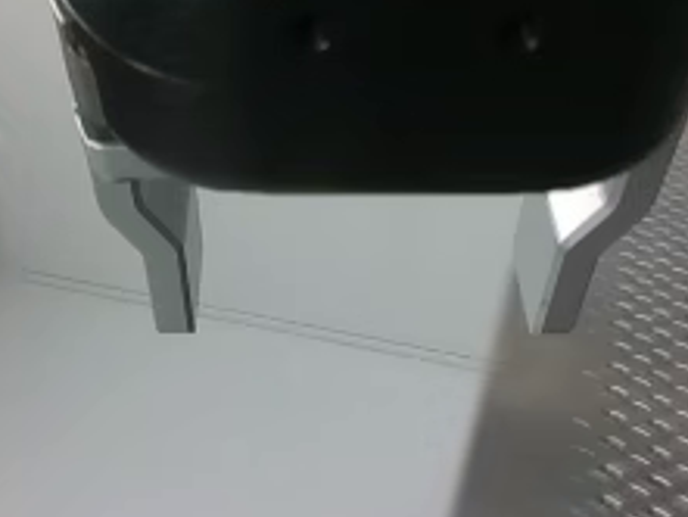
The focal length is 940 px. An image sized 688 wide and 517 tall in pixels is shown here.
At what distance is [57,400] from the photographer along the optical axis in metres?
1.502

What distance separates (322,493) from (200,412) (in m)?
0.256

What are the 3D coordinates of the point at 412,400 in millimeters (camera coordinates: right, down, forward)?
(110, 229, 1533)

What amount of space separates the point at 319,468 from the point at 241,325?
1.238 ft

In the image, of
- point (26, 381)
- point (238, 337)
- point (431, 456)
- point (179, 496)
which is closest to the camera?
point (179, 496)

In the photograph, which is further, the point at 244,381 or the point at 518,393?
the point at 244,381

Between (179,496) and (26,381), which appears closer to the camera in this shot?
(179,496)

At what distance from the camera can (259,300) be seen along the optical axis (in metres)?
1.652

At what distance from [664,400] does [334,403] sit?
107.0 cm

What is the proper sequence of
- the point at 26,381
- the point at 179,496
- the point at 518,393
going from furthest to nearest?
the point at 26,381
the point at 179,496
the point at 518,393

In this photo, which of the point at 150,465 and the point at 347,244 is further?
the point at 347,244

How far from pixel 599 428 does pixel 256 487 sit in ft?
3.190

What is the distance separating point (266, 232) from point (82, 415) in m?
0.419

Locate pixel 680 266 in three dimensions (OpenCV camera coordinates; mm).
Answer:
(205, 5, 591)

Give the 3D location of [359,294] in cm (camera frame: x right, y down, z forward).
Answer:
(2.6, 6.0, 158.4)

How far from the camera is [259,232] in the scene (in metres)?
1.578

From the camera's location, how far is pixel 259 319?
167.2 centimetres

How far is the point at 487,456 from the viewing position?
17.32 inches

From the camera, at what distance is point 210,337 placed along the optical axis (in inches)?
65.19

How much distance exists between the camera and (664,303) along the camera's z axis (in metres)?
0.556

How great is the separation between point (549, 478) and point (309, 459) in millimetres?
1015

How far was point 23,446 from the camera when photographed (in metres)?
1.411

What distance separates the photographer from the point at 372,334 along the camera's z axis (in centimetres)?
161.8
